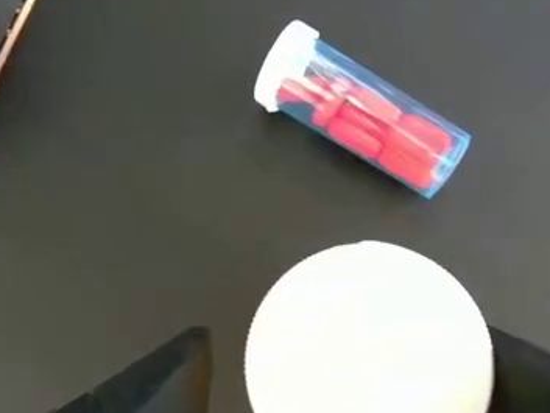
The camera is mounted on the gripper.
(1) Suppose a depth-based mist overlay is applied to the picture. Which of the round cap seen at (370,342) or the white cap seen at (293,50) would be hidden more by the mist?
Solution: the white cap
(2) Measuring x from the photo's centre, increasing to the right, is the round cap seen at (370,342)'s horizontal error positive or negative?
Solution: positive
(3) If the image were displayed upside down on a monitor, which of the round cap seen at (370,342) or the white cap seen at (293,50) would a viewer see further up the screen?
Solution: the round cap
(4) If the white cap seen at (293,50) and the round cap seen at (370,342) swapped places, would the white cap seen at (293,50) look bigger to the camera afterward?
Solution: yes
